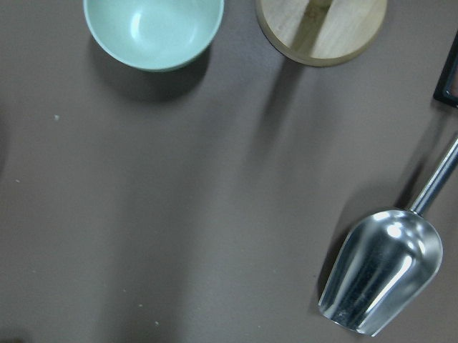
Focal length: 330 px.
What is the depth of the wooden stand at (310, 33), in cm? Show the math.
Actual span ≈ 12.6 cm
Opposite edges: (264, 33), (376, 33)
Apparent span = 376 - 264 = 112 px
Depth = focal length · actual span / apparent span = 330 · 12.6 / 112 = 37.1 cm
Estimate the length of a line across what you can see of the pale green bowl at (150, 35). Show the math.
Actual span ≈ 11.6 cm
Opposite edges: (93, 35), (214, 35)
Apparent span = 214 - 93 = 121 px
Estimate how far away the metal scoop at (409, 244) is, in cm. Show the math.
Actual span ≈ 8.6 cm
Opposite edges: (378, 212), (436, 272)
Apparent span = √((436 - 378)² + (272 - 212)²) = 83 px
Depth = focal length · actual span / apparent span = 330 · 8.6 / 83 = 34.2 cm
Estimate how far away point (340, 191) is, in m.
0.374
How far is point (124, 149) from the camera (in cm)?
36.9
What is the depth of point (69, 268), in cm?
36.4
